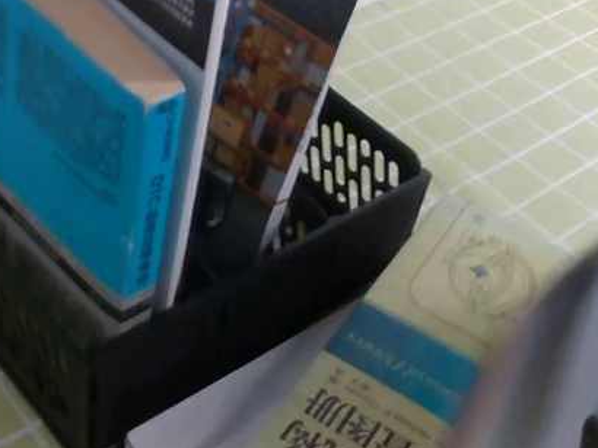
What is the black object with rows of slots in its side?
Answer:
a plastic basket
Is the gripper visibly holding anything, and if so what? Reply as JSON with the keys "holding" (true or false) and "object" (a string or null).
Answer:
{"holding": false, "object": null}
how far away is the blue book at (44,142) from the point at (277,418)
Answer:
About 17.0 cm.
Estimate the distance from the camera to the blue book at (44,142).
Answer:
About 40.2 cm.
How far away does the point at (24,159) sit from the point where this was shot?
Answer:
About 42.3 cm.
How far into the scene is the point at (277,418), counting from the camera?
Answer:
About 43.2 cm.
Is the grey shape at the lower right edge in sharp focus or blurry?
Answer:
blurry
